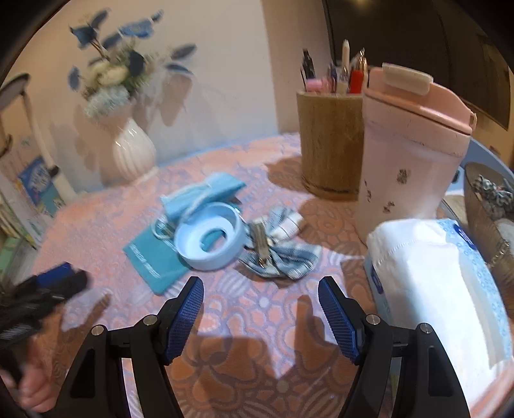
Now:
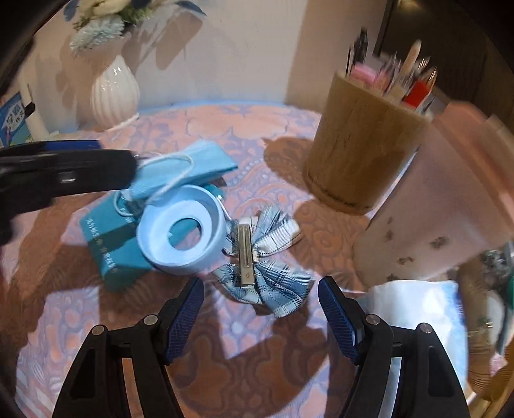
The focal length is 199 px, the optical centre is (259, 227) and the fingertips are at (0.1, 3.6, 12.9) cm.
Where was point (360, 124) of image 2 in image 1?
[323, 123]
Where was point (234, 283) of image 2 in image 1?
[255, 264]
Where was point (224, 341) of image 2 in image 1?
[253, 316]
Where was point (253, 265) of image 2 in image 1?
[268, 248]
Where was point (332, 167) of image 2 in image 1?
[318, 165]
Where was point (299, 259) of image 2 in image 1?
[308, 241]
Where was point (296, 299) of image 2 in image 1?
[306, 263]
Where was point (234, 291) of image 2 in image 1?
[255, 268]
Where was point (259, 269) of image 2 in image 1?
[273, 249]
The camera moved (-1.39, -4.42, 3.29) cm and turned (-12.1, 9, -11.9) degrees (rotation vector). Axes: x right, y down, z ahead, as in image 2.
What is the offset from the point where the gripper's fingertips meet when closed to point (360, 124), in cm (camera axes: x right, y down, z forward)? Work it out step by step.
Same point in image 1: (323, 123)
Lens distortion: too large to triangulate
Depth ≈ 11.4 cm
Right of the camera ≈ 7.2 cm
Down from the camera ≈ -7.3 cm
Offset = (right, down, depth) − fingertips = (7.2, -7.3, 11.4) − (0.1, 3.6, 12.9) = (7.1, -10.9, -1.5) cm
Between the fingers? no
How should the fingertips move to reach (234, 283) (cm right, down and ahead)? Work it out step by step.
Same point in image 1: (255, 264)
Lens distortion: small
Corrected for the turn = (255, 264) rotated by (12.1, -9, 11.9) degrees = (221, 217)
Parallax in y = 217 − 283 = -66 px
Pixels from centre = 217 − 227 = -10 px
Depth = (focal length × move down − pixels from centre × move ahead) / parallax = (199 × (-4.42) − (-10) × 3.29) / (-66) = (-879.58 − (-32.9)) / (-66) = -846.68 / (-66) = 12.8 cm
Right of the camera = (x − centre x) × depth / focal length = (234 − 259) × 12.8 / 199 = -1.6 cm
Down from the camera = (y − centre y) × depth / focal length = (283 − 227) × 12.8 / 199 = 3.6 cm
Offset = (right, down, depth) − fingertips = (-1.6, 3.6, 12.8) − (0.1, 3.6, 12.9) = (-1.7, 0.0, -0.1) cm
Between the fingers? yes
